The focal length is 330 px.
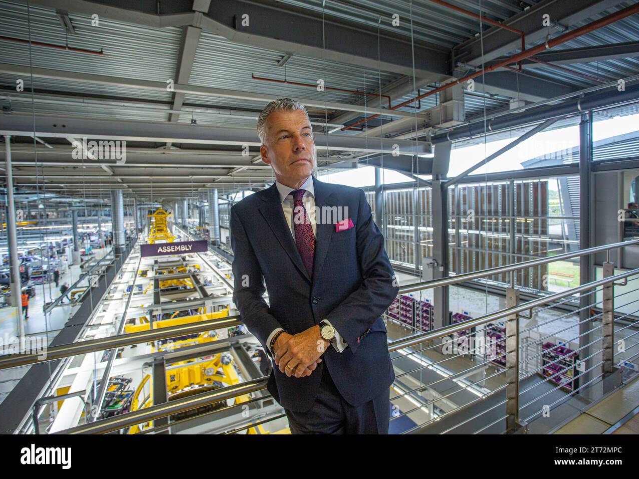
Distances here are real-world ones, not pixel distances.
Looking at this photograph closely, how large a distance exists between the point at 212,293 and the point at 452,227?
7.96 m

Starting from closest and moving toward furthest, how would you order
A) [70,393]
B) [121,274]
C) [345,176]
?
1. [70,393]
2. [121,274]
3. [345,176]

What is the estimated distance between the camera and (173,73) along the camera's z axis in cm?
410

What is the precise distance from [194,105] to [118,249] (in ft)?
20.1

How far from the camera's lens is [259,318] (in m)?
0.94

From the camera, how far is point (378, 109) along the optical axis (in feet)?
14.6

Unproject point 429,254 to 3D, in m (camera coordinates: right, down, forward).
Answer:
(3.39, 0.47, 10.01)

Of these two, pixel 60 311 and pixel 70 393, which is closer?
pixel 70 393

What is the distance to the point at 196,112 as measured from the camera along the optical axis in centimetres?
544

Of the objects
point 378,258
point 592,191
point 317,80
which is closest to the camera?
point 378,258

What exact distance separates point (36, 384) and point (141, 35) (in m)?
3.27

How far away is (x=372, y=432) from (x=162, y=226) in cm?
929

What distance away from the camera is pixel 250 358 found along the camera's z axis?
3821 mm

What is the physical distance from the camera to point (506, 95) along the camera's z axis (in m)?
5.33

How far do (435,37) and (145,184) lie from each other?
9709 millimetres

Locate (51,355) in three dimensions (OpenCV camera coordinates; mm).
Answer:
(-770, 335, 945)

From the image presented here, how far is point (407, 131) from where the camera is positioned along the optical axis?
663 cm

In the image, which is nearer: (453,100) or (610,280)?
(610,280)

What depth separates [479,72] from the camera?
3965 millimetres

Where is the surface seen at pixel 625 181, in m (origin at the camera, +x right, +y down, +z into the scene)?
(5.54, -1.05, 5.88)

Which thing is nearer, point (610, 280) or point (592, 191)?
point (610, 280)

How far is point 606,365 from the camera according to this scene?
2220 mm

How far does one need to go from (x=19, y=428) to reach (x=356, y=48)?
4030 millimetres
